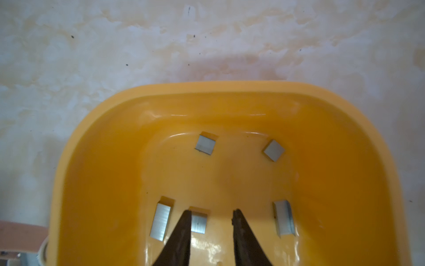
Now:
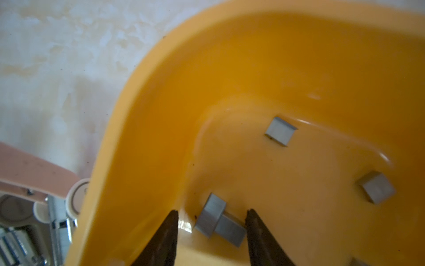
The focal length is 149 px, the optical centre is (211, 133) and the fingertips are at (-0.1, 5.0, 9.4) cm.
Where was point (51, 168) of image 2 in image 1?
[23, 228]
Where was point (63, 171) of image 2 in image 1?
[34, 229]
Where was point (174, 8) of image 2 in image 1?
[131, 77]
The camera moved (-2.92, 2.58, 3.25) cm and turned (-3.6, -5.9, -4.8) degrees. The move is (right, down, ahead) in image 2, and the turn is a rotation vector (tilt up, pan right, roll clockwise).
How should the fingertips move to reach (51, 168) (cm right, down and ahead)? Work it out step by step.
Same point in image 1: (23, 228)
Lens distortion: small, but non-square pixels can throw off triangulation
Estimated depth ≈ 9.1 cm
Right of the camera = (x - centre x) * depth / focal length = (51 - 211) * 9.1 / 149 = -9.8 cm
Down from the camera = (y - centre y) * depth / focal length = (168 - 133) * 9.1 / 149 = 2.1 cm
From the fingertips = (right, down, depth) - fingertips = (-9.8, 2.1, 9.1) - (-0.1, 5.0, 9.4) = (-9.7, -2.9, -0.3) cm
If I closed now, would that point be between the fingertips? no
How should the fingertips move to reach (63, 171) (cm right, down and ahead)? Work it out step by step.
Same point in image 1: (34, 229)
Lens distortion: small, but non-square pixels can throw off triangulation
Estimated depth ≈ 9.6 cm
Right of the camera ≈ -9.6 cm
Down from the camera ≈ 2.3 cm
From the fingertips = (right, down, depth) - fingertips = (-9.6, 2.3, 9.6) - (-0.1, 5.0, 9.4) = (-9.5, -2.7, 0.2) cm
If I closed now, would that point be between the fingertips? no
